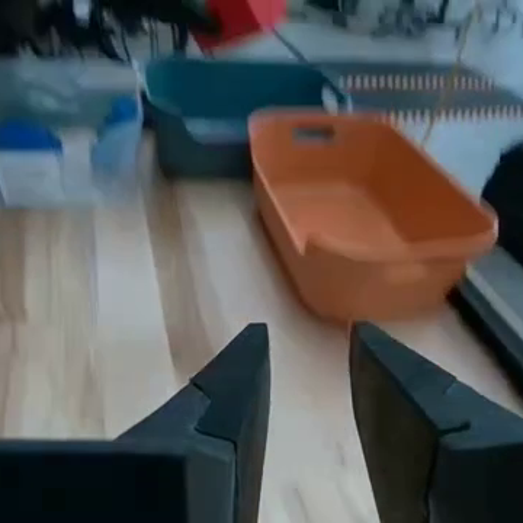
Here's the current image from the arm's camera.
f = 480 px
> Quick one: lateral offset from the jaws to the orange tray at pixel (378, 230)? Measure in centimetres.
Right: 9.9 centimetres.
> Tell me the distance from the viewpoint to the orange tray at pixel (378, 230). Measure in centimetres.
44.9 centimetres.
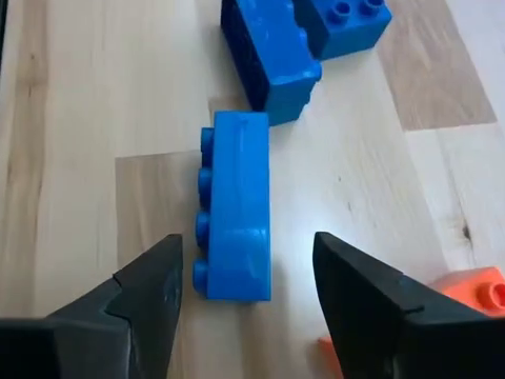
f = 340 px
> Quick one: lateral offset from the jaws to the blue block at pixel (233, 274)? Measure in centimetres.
Left: 0.5 centimetres.
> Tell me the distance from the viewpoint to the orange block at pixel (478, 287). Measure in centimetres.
11.2 centimetres.
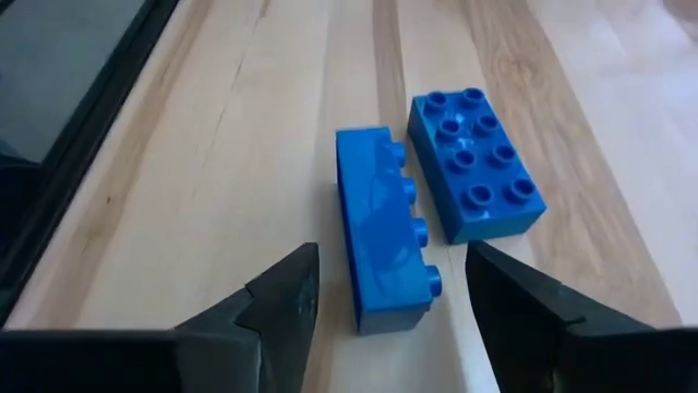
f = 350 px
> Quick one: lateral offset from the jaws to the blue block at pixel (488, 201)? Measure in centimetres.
Right: 3.5 centimetres.
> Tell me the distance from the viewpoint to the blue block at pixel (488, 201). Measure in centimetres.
12.0 centimetres.
